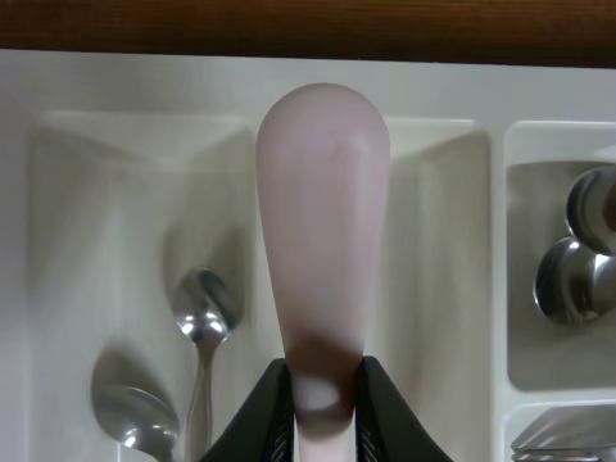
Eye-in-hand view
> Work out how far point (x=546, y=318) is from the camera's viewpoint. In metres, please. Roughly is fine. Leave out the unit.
0.17
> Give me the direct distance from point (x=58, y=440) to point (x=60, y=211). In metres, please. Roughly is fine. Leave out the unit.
0.08
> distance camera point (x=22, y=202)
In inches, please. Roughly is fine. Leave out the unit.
6
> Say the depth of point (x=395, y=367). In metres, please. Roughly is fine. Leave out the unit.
0.19
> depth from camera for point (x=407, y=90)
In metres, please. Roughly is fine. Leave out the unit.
0.14
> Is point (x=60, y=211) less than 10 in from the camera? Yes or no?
yes
